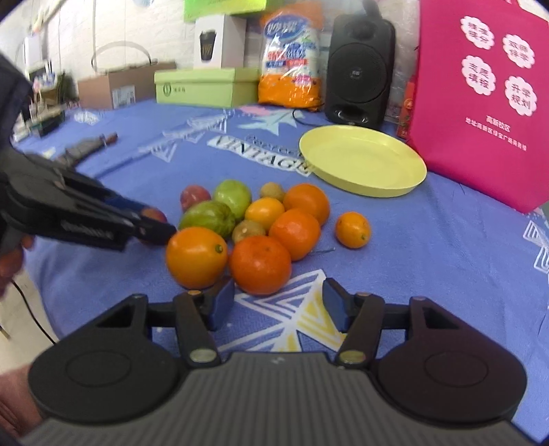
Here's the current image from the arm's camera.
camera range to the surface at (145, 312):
7.5 cm
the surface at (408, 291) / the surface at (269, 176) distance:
20.9 cm
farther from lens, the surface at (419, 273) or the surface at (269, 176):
The surface at (269, 176)
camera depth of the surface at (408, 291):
17.6 cm
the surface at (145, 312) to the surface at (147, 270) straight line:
12.2 cm
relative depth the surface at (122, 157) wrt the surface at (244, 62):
-27.0 cm
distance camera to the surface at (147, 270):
18.2 cm
